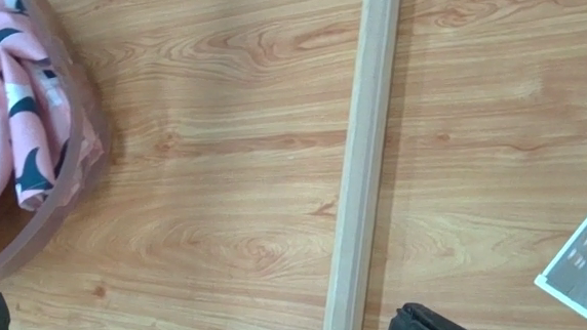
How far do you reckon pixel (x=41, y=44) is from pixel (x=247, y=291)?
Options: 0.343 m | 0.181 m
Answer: 0.343 m
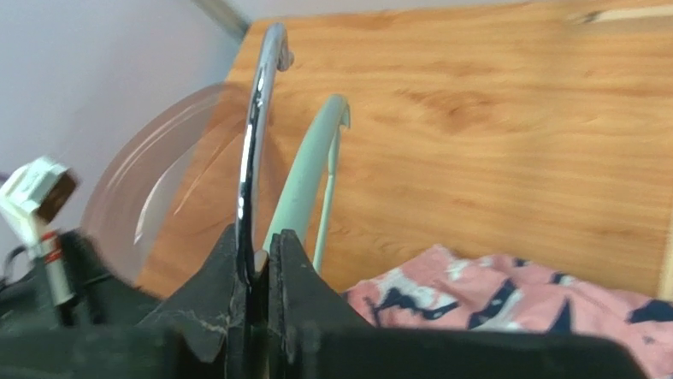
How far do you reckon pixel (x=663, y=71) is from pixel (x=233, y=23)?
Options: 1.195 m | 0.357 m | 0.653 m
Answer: 0.653 m
